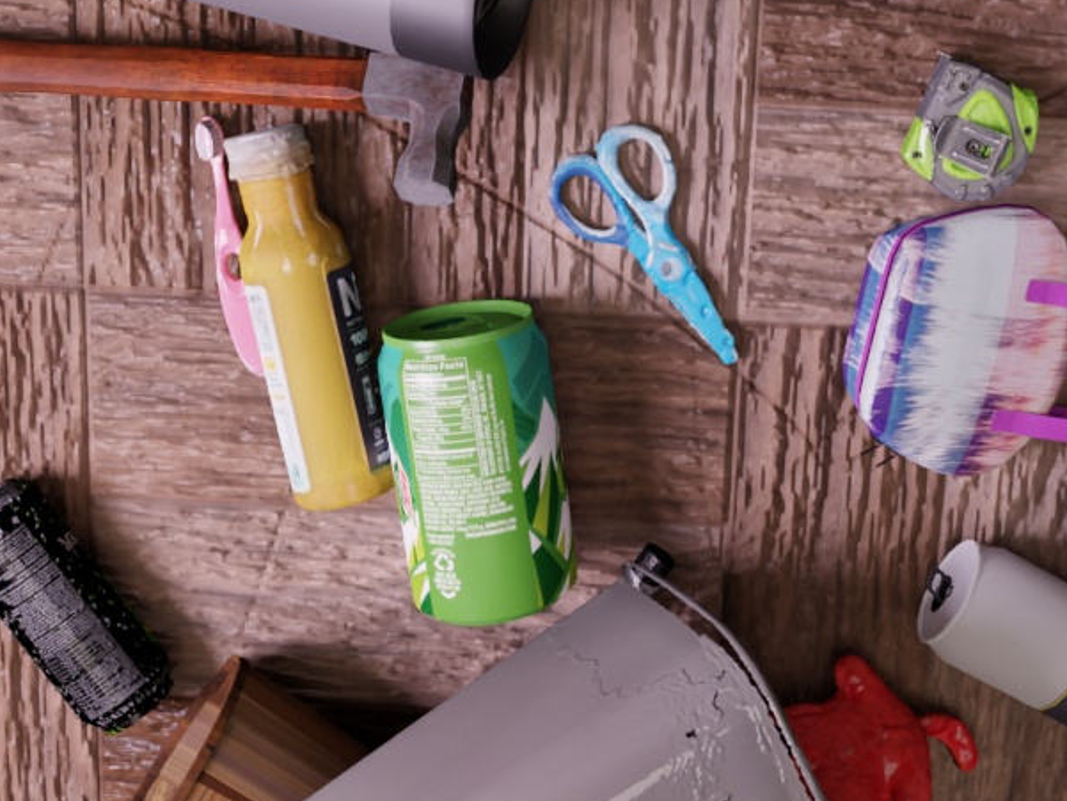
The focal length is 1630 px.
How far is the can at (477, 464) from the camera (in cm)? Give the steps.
Edge pixels: (454, 302), (499, 624)
Real size ≈ 16.0 cm
Apparent size = √((499 - 454)² + (624 - 302)²) = 325 px
Depth = focal length × real size / apparent size = 1630 × 16.0 / 325 = 80.2 cm
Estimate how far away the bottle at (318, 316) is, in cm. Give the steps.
Edge pixels: (265, 129), (352, 506)
Real size ≈ 19.1 cm
Apparent size = √((352 - 265)² + (506 - 129)²) = 387 px
Depth = focal length × real size / apparent size = 1630 × 19.1 / 387 = 80.4 cm
